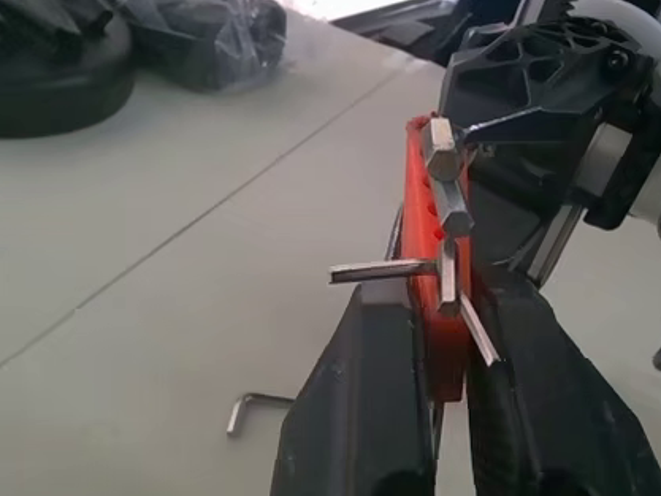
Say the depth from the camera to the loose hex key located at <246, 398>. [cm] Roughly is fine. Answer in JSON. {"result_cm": 31}
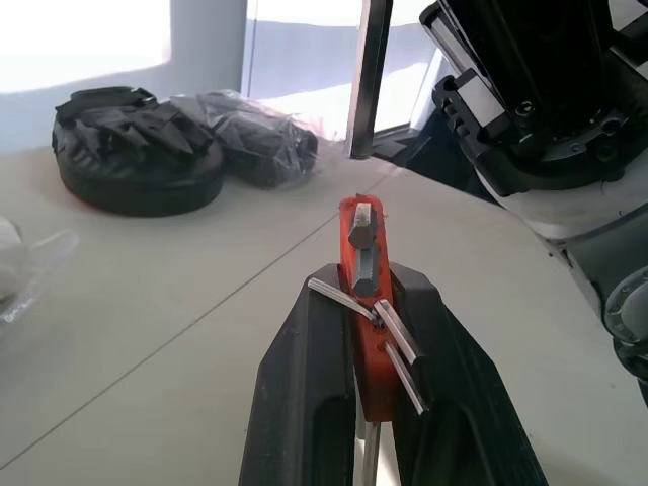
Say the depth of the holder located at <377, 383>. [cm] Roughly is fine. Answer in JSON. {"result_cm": 7}
